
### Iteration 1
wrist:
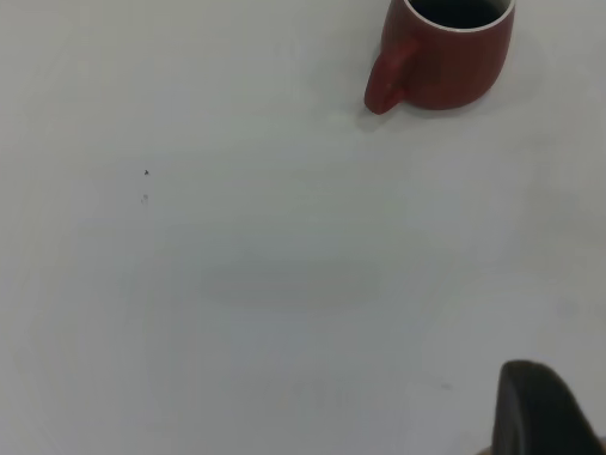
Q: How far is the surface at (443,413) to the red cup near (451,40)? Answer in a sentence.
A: A string stretched from the surface at (443,413) to the red cup near (451,40) would measure 24.9 centimetres.
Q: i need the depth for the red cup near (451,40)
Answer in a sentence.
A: The range from the camera to the red cup near (451,40) is 50.0 centimetres.
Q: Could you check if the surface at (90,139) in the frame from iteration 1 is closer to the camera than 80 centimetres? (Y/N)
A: Y

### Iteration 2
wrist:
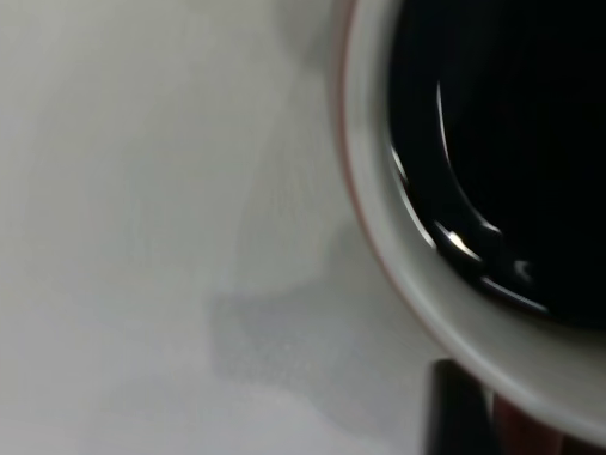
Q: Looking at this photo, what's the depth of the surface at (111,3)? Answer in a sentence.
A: From where the picture was taken, the surface at (111,3) is about 18.0 centimetres away.

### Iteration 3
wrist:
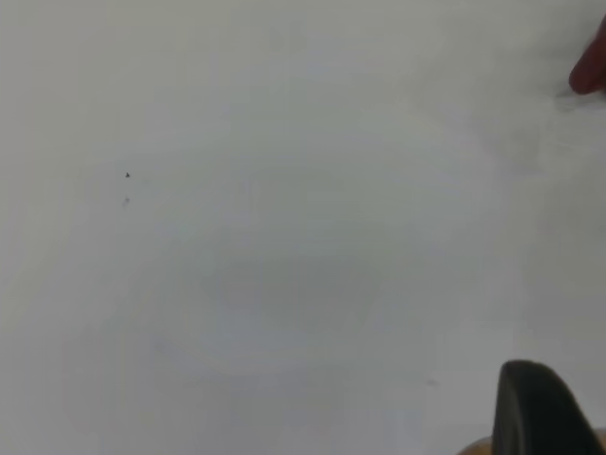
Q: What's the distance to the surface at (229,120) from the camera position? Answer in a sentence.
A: The z-distance from the camera to the surface at (229,120) is 57.2 centimetres.
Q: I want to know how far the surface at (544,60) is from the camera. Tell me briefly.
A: The depth of the surface at (544,60) is 58.8 centimetres.
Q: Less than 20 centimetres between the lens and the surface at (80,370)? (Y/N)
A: N
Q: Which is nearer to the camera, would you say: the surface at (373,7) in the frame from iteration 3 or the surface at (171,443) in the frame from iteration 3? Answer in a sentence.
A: For the surface at (373,7) in the frame from iteration 3 versus the surface at (171,443) in the frame from iteration 3, closer to the camera is the surface at (171,443) in the frame from iteration 3.
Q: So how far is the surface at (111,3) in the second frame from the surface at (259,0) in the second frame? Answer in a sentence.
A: The Euclidean distance from the surface at (111,3) in the second frame to the surface at (259,0) in the second frame measures 3.6 centimetres.
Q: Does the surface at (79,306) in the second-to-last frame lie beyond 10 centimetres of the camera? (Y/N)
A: Y
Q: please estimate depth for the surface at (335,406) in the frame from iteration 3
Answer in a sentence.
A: Judging by eye, the surface at (335,406) in the frame from iteration 3 is 47.1 centimetres from the camera.
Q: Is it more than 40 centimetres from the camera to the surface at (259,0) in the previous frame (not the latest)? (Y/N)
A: N
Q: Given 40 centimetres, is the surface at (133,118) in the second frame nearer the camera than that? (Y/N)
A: Y
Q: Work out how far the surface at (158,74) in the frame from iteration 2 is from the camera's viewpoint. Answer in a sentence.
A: Seen from the camera, the surface at (158,74) in the frame from iteration 2 lies at a depth of 18.3 centimetres.
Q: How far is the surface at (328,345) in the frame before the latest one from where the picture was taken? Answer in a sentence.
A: From the lens, the surface at (328,345) in the frame before the latest one is about 19.5 centimetres away.
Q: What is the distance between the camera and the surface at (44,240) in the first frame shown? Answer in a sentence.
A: The surface at (44,240) in the first frame shown has a depth from the camera of 53.2 centimetres.
